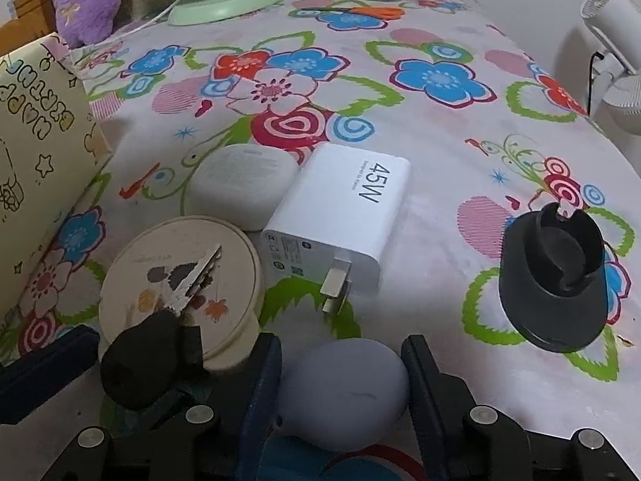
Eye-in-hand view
[request] Not the length, the width: how wide is the white charger located at [328, 232]?
1. 0.027 metres 2. 0.043 metres
[reply] 2.
